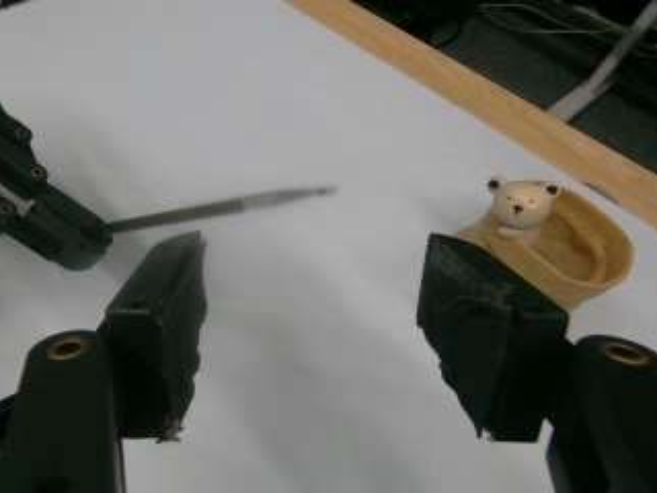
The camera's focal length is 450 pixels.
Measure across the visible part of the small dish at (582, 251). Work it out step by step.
Physical size ~ 8.0 cm
Edge pixels: (494, 199), (619, 282)
Size in the image = sqrt((619 - 494)**2 + (282 - 199)**2) = 150 px
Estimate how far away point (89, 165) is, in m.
0.354
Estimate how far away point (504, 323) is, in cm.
7.2
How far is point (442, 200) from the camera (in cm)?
36.3
